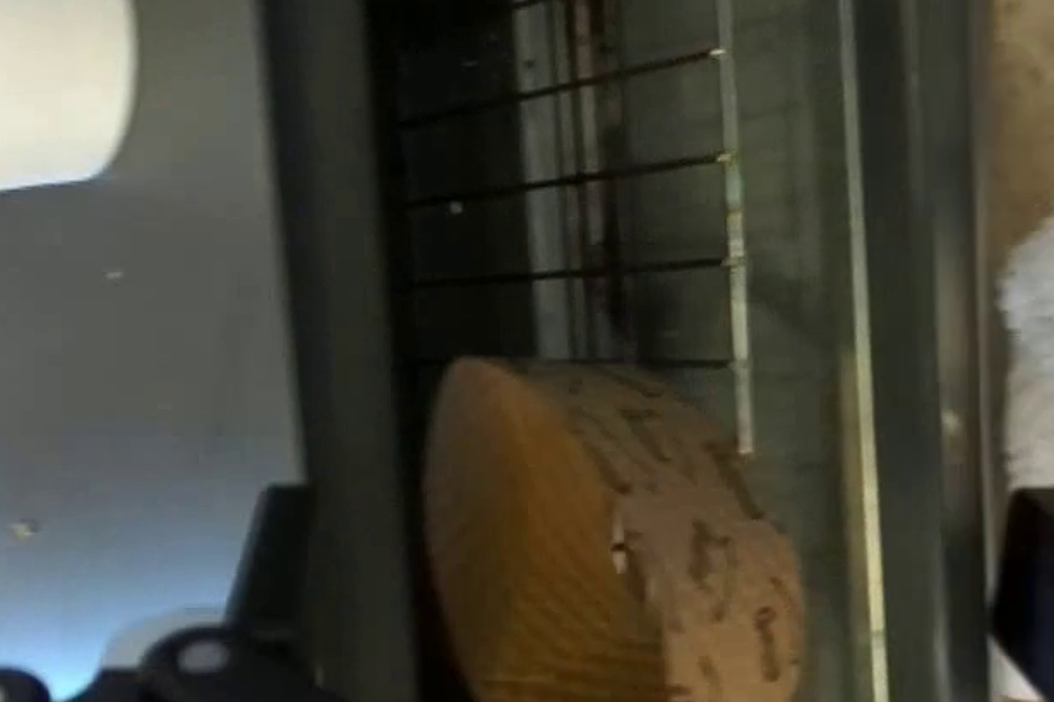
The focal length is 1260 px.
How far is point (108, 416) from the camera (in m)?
0.266
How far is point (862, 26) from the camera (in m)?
0.315
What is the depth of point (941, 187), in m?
0.320
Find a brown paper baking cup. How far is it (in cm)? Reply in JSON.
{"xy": [612, 553], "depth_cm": 25.1}
